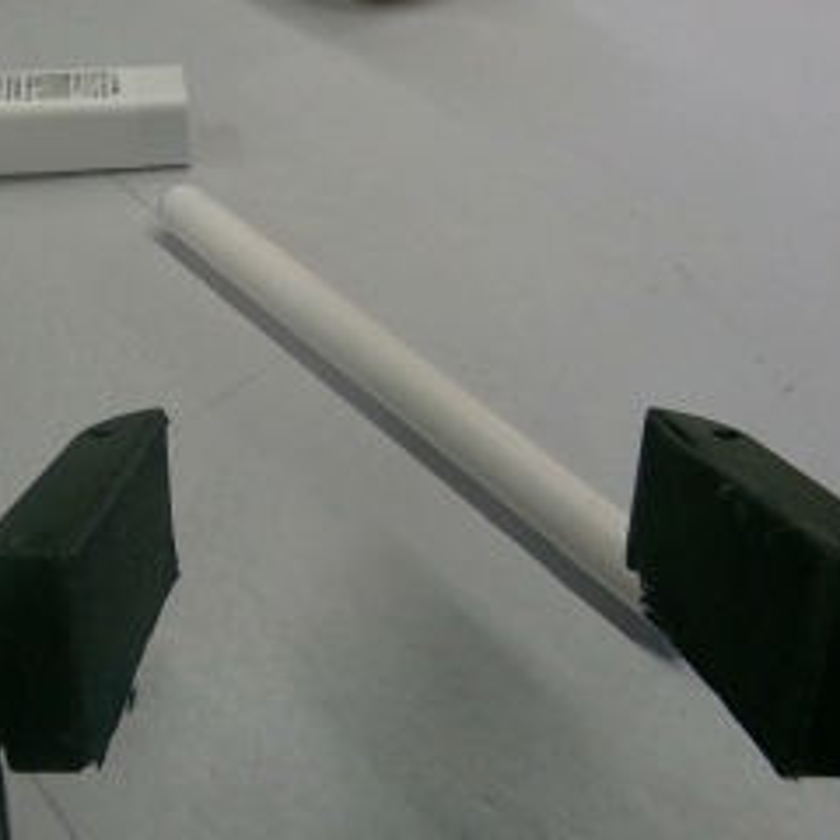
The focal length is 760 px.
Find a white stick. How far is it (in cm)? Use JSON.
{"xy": [383, 369], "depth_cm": 15.5}
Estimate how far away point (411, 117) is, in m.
0.224
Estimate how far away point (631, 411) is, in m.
0.164
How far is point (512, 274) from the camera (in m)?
0.187
